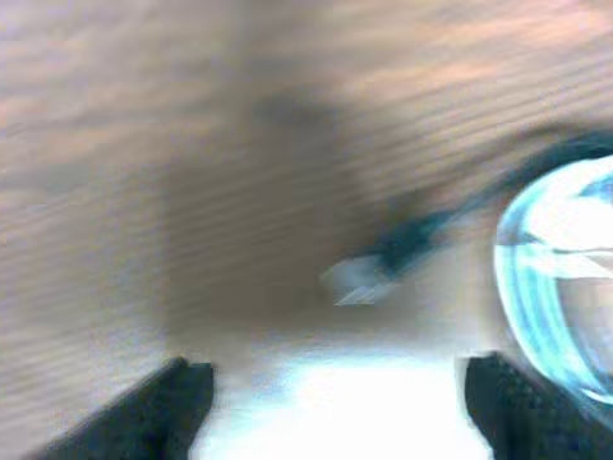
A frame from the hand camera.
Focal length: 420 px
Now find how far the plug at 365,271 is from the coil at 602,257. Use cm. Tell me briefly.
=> Going straight from the coil at 602,257 to the plug at 365,271 covers 9.7 cm.
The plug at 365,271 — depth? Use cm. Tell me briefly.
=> Relative to the camera, the plug at 365,271 sits at a depth of 15.4 cm.
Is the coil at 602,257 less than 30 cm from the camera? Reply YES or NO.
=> YES
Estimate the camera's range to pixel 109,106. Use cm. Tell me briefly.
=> The distance from the camera to pixel 109,106 is 15.7 cm.
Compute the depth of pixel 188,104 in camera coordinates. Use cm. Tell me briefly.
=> From where the picture was taken, pixel 188,104 is about 15.9 cm away.
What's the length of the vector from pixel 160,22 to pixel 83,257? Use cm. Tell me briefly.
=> The direct distance between pixel 160,22 and pixel 83,257 works out to 9.2 cm.
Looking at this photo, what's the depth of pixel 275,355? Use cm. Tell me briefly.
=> Pixel 275,355 is at a depth of 15.0 cm.
